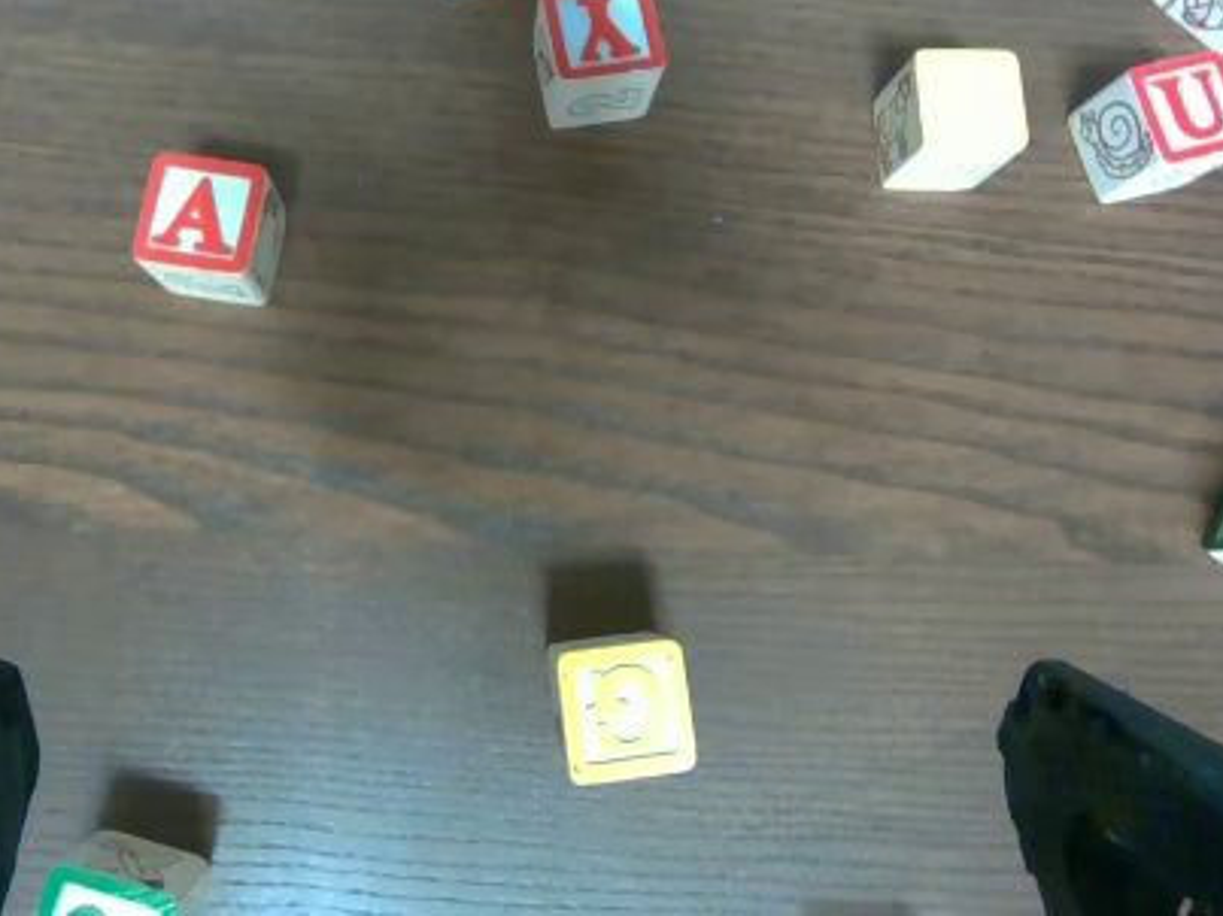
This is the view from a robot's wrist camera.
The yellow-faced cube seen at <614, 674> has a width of 2.9cm.
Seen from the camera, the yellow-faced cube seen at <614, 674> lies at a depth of 23.3cm.
